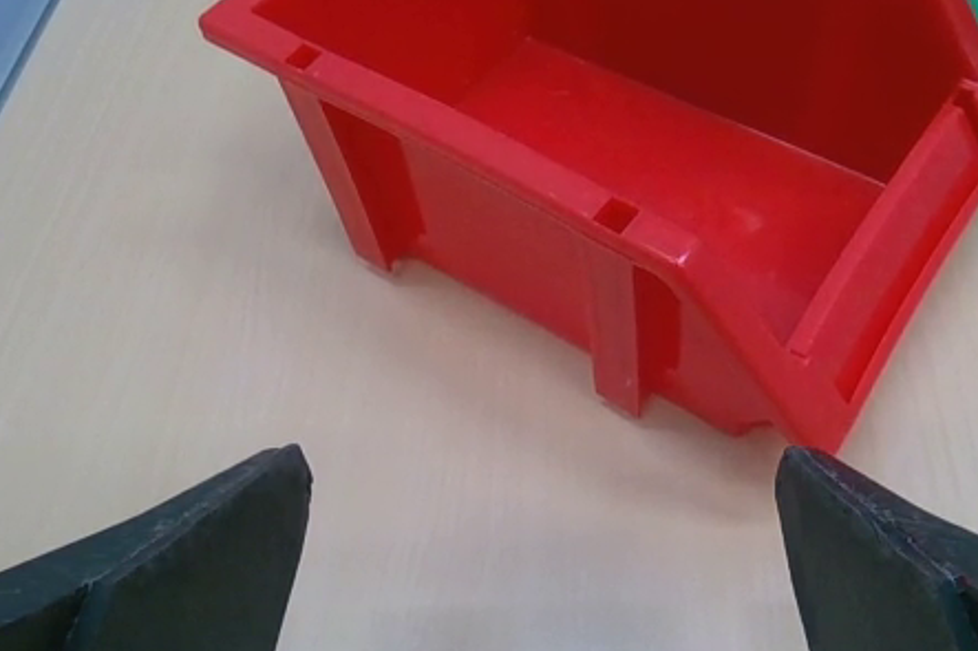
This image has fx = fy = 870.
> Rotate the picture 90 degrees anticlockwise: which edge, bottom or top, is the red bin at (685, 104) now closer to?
Top
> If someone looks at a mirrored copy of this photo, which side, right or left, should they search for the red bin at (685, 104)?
Left
